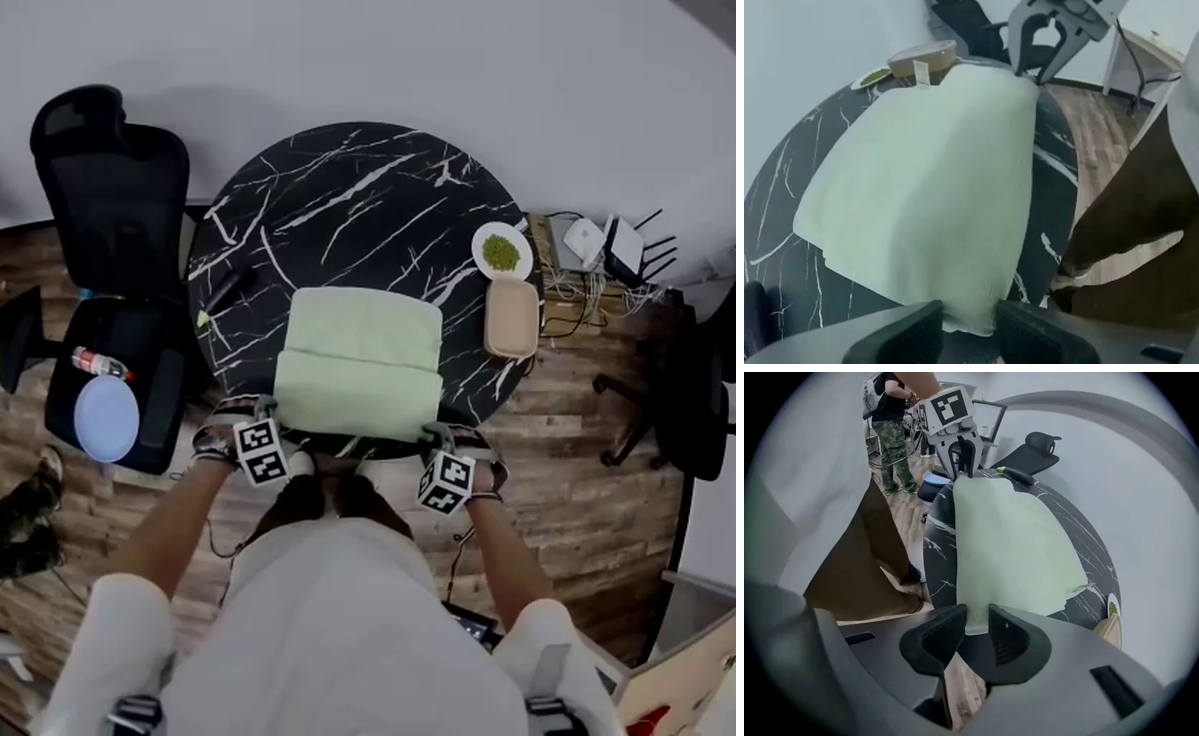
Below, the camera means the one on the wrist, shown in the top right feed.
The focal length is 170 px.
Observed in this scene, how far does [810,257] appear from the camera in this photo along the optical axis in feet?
0.461

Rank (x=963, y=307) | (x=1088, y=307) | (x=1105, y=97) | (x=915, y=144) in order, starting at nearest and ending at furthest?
(x=963, y=307) → (x=915, y=144) → (x=1088, y=307) → (x=1105, y=97)

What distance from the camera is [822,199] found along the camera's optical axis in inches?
7.12

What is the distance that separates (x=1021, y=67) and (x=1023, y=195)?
0.652 feet

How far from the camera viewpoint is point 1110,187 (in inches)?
13.01

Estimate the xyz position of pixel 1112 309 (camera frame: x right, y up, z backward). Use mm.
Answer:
(259, -210, -201)

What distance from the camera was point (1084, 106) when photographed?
1.435 meters

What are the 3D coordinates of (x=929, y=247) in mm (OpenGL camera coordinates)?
(-28, -43, -107)

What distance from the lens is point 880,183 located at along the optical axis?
17.5cm

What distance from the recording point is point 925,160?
15.2cm

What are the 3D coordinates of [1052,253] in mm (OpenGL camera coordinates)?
(64, -53, -118)

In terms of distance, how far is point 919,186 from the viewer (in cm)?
13.6

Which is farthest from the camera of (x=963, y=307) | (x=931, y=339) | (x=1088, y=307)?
(x=1088, y=307)

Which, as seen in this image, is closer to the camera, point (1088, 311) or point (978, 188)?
point (978, 188)

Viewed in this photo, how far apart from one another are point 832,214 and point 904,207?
11.6 cm

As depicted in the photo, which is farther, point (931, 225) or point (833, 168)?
point (833, 168)

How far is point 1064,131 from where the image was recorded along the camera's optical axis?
0.658ft

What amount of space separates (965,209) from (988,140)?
70mm

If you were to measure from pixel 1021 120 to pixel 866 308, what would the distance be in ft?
0.796

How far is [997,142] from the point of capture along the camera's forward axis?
153mm

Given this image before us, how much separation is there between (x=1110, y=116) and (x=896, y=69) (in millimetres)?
1755

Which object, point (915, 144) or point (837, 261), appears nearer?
point (837, 261)

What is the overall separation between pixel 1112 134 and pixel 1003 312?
166.3 cm
